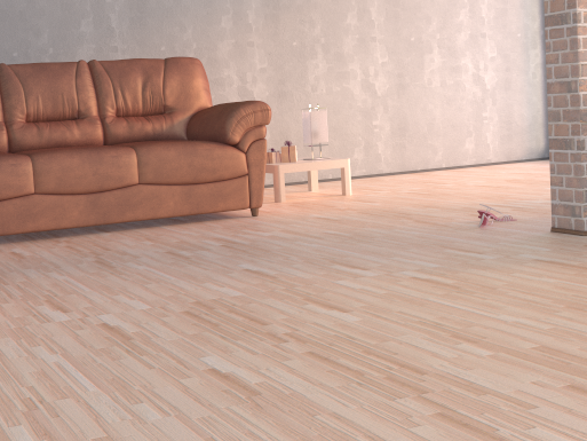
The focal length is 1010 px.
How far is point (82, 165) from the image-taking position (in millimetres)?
5261

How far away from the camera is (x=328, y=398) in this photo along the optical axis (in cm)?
219

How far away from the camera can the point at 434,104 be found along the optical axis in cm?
827

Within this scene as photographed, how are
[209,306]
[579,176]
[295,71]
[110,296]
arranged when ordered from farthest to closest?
[295,71], [579,176], [110,296], [209,306]

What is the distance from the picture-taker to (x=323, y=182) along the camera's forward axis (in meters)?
7.81

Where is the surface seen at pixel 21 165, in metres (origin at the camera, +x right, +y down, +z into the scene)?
(-1.39, -0.28, 5.14)

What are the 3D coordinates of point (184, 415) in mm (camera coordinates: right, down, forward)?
(-228, 407, 2127)

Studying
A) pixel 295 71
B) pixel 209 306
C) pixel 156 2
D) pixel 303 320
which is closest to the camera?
pixel 303 320

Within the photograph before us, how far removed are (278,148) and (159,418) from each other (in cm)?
566

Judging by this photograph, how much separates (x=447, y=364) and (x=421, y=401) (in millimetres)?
293

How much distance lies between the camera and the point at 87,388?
7.76 feet

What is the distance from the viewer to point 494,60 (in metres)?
8.49

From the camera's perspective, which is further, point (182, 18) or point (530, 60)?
point (530, 60)

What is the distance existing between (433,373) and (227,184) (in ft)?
11.2

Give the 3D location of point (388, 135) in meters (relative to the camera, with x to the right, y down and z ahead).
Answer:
(0.75, -0.67, 8.10)

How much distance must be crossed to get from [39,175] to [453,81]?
4196 mm

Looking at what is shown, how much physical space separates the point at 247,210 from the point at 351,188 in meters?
1.26

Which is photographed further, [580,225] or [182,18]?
[182,18]

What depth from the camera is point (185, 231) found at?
524 centimetres

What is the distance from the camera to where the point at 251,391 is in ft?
7.47

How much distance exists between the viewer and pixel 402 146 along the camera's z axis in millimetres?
8166

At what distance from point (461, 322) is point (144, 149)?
2967 mm

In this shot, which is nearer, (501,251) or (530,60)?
(501,251)
